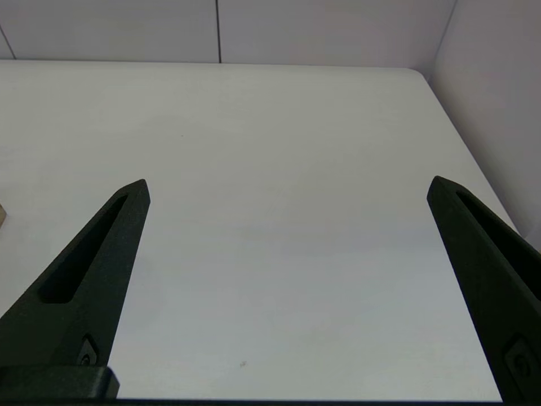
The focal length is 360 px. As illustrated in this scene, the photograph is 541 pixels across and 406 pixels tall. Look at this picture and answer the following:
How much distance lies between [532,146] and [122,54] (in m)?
0.629

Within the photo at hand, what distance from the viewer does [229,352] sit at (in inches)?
11.02

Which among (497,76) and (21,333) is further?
(497,76)

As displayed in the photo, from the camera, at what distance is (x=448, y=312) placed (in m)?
0.312

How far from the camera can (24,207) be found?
0.383m

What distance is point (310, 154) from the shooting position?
0.468 m

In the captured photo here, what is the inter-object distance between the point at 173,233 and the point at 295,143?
0.209 m

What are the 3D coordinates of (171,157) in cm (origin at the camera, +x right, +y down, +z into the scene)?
(-12.6, -5.7, 45.5)

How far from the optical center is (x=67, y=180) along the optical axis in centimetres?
41.7

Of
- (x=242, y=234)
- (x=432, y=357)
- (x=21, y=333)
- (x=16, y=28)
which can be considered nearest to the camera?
(x=21, y=333)

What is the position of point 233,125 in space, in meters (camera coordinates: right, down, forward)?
(-0.053, -0.109, 0.513)

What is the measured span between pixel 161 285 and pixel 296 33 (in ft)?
1.576

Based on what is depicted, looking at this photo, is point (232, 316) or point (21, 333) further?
point (232, 316)

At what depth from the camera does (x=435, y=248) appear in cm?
36.3

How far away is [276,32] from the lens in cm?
60.8

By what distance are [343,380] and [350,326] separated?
0.146 ft

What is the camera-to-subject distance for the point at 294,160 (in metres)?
0.459

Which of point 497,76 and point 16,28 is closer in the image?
point 497,76

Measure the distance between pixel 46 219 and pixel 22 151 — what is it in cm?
14.4

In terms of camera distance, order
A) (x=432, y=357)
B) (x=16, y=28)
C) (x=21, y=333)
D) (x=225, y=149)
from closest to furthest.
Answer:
(x=21, y=333) < (x=432, y=357) < (x=225, y=149) < (x=16, y=28)

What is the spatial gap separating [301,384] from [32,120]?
19.92 inches

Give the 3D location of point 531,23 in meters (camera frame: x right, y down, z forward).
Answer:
(0.289, -0.200, 0.417)

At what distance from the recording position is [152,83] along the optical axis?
0.597 meters
